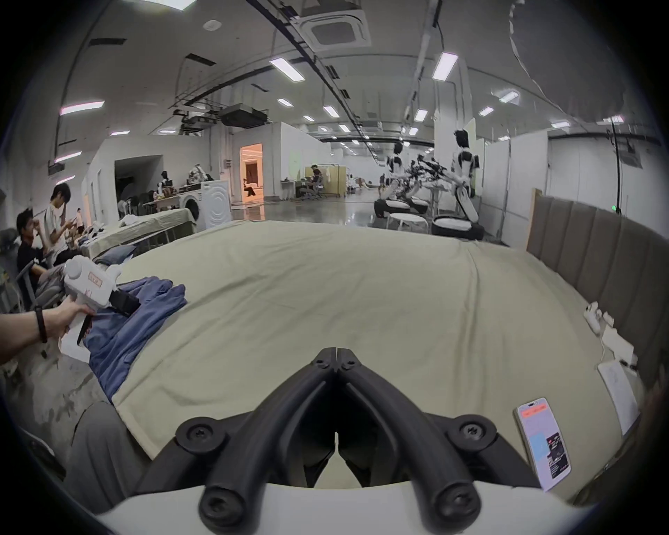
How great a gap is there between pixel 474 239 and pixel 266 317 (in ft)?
8.587

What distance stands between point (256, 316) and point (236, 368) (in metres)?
0.124

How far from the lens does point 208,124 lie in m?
5.195

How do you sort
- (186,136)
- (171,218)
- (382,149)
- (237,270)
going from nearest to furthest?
(237,270) → (171,218) → (186,136) → (382,149)

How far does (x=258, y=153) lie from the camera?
684.8 centimetres

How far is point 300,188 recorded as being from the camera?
7082 mm

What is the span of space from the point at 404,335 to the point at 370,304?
0.105 metres

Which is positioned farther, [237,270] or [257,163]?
[257,163]

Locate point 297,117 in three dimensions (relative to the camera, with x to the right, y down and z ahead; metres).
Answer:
(-1.648, -6.686, 7.113)

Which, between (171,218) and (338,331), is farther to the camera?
(171,218)

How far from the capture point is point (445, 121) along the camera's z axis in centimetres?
422.8

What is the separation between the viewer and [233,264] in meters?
0.578

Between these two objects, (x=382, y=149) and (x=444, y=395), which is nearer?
(x=444, y=395)

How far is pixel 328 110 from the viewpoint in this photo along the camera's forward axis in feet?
20.120

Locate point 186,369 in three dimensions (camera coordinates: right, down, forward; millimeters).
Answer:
(-222, 153, 219)

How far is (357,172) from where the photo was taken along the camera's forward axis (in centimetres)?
747.0

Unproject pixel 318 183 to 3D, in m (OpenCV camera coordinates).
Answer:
(-0.601, -3.232, 7.140)

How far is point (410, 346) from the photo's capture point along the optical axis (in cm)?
28.7

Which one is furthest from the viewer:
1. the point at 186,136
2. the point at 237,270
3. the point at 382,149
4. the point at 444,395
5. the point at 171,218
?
the point at 382,149

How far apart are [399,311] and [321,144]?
8898 millimetres

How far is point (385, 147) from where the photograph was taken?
23.302 feet

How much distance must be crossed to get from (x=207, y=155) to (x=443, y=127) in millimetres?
8485

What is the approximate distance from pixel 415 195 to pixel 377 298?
538.9cm
